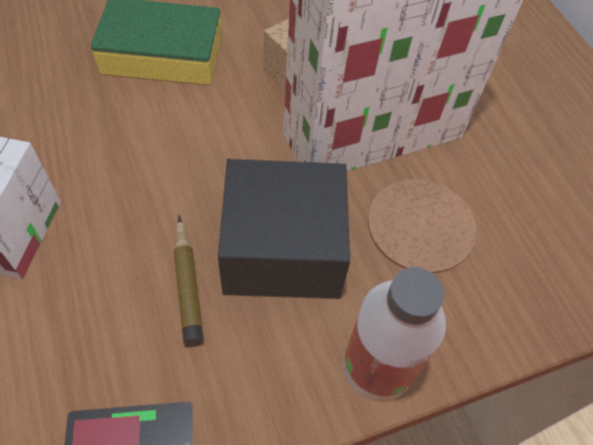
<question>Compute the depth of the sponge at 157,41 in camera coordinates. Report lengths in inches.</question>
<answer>Looks like 22.0 in.</answer>
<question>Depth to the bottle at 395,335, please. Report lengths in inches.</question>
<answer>Approximately 13.5 in.</answer>
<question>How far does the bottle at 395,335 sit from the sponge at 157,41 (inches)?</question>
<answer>Roughly 14.6 in in a straight line.</answer>
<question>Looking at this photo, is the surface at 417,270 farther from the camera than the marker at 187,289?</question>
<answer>nope</answer>
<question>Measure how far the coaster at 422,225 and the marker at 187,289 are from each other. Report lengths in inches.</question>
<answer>Just about 8.0 in.</answer>
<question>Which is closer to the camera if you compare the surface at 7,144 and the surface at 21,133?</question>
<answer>The surface at 7,144 sits closer.</answer>
